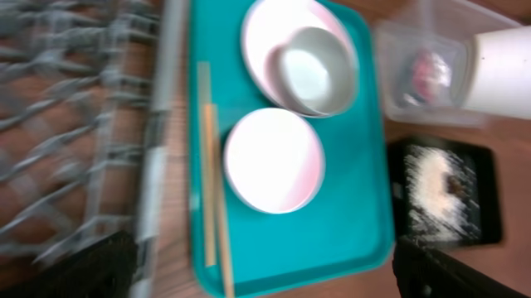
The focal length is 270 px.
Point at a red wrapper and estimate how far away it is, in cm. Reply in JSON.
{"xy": [427, 70], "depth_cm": 39.0}
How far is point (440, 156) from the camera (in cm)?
51.4
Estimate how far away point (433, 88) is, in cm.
38.5
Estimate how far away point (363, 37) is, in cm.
45.7
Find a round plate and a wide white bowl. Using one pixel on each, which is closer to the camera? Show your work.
Round plate: at (274, 160), depth ≈ 31.5 cm
Wide white bowl: at (265, 33), depth ≈ 36.9 cm
Compare the depths: 31.5 < 36.9
Closer to the camera: round plate
